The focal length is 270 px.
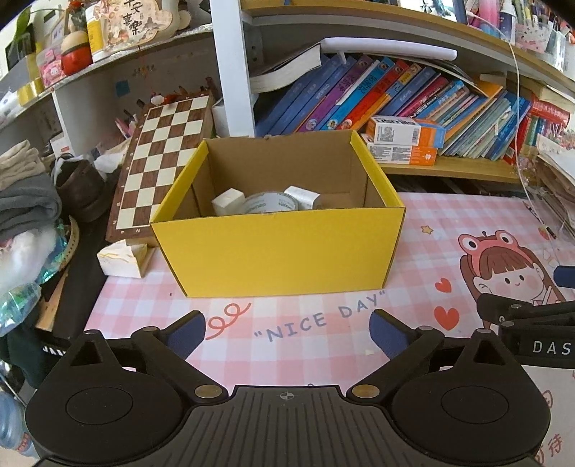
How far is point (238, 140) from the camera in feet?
1.25

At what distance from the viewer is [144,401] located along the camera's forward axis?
0.05 metres

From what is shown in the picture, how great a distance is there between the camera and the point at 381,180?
267mm

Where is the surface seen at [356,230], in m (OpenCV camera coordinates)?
(0.061, -0.015, 0.237)

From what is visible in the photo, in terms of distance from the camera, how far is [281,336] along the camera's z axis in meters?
0.27

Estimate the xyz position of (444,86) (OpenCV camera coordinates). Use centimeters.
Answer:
(29.6, -30.7, 37.7)

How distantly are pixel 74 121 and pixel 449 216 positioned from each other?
79.9cm

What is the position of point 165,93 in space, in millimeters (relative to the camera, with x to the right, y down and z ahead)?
(-323, -407, 571)

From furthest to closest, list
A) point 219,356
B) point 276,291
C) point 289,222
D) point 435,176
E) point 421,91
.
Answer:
point 435,176
point 421,91
point 276,291
point 219,356
point 289,222

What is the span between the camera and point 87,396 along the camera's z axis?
0.154 ft

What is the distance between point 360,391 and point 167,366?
56 millimetres

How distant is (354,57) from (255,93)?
0.19m

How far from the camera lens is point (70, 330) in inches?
10.00

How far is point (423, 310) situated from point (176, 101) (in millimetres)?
520

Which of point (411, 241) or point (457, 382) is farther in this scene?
point (411, 241)

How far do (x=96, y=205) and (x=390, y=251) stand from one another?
1.412ft

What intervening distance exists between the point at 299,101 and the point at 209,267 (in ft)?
1.12

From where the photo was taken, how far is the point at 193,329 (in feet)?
0.40

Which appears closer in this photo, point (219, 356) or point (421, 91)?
point (219, 356)

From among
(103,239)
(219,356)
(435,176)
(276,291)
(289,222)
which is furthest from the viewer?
(435,176)

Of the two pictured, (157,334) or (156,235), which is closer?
(157,334)

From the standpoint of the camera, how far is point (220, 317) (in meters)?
0.29

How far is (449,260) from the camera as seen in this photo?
1.076 ft
